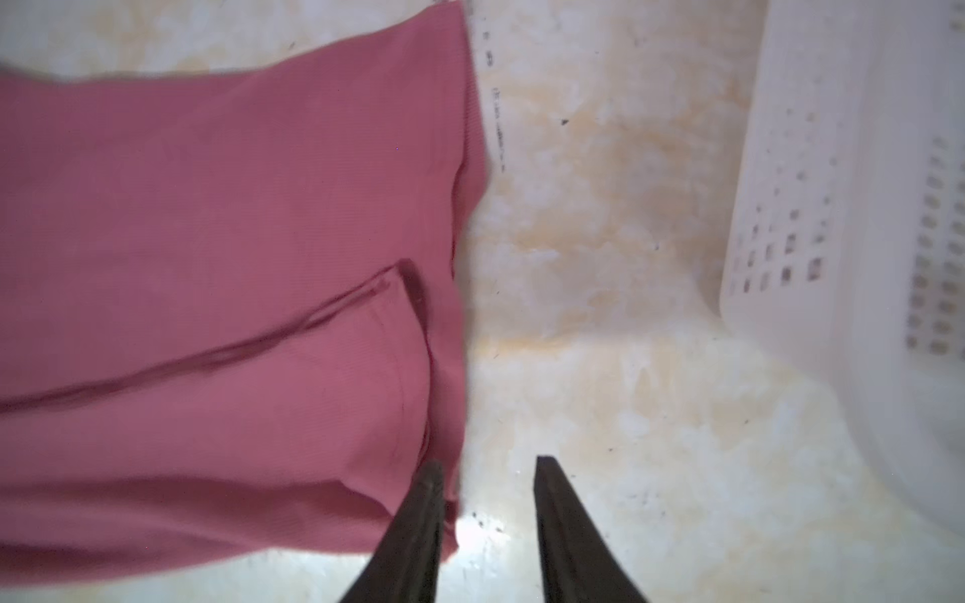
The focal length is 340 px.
Relative to the jaws, the side-to-side position of the pink cloth at (x=232, y=373) is 131 millimeters to the left.
The pink cloth at (x=232, y=373) lies ahead of the gripper tips, along the gripper axis, by 79 millimeters.
